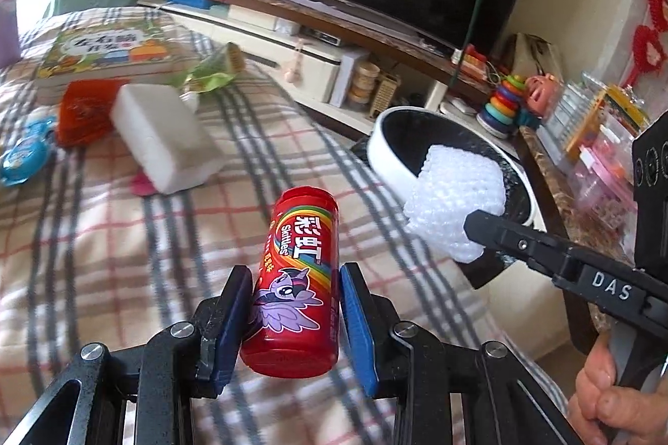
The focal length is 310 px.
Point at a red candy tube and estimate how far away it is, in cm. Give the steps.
Location: (295, 283)
Edge pixels: (257, 274), (338, 292)
Size in pixels = sqrt((338 - 257)^2 + (292 - 274)^2) = 83 px
Physical size ≈ 3.1 cm
Distance = focal length * physical size / size in pixels = 310 * 3.1 / 83 = 11.6 cm
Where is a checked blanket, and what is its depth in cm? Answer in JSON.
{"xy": [56, 246], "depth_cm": 14.4}
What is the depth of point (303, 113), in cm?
31.3
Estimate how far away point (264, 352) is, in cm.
8.8
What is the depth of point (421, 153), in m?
0.388
